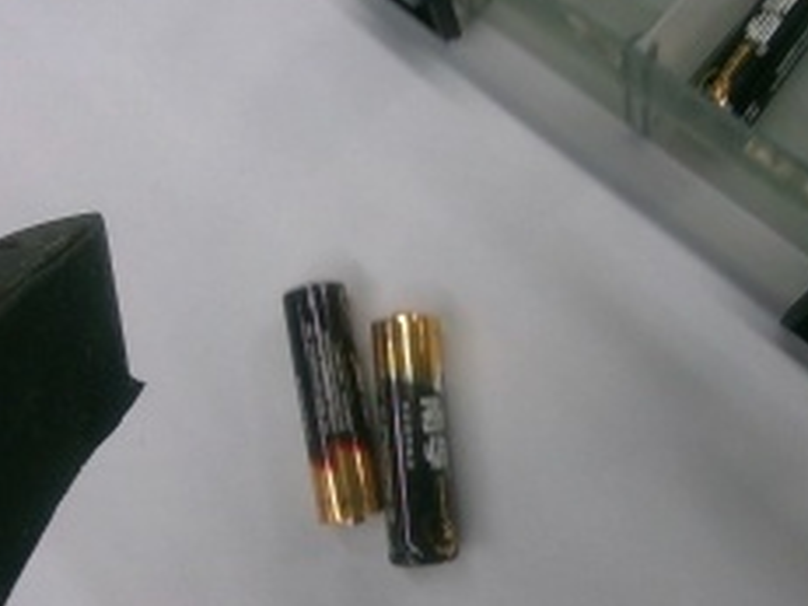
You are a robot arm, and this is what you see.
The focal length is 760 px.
Query: What would the battery at (407, 334) measure tip to tip in mm? Digits only.
Result: 48
